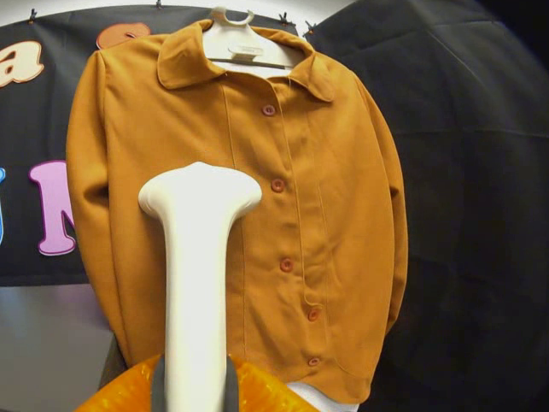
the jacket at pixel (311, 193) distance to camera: 322 millimetres
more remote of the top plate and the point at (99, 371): not in the image
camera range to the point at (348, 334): 334 millimetres
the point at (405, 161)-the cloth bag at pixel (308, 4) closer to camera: cloth bag not visible
